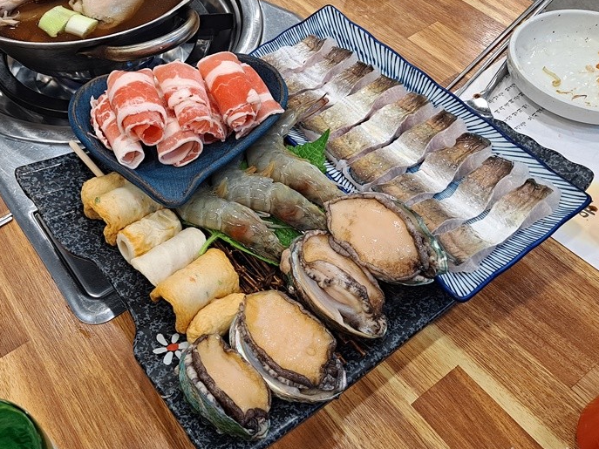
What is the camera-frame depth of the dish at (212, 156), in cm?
51.3
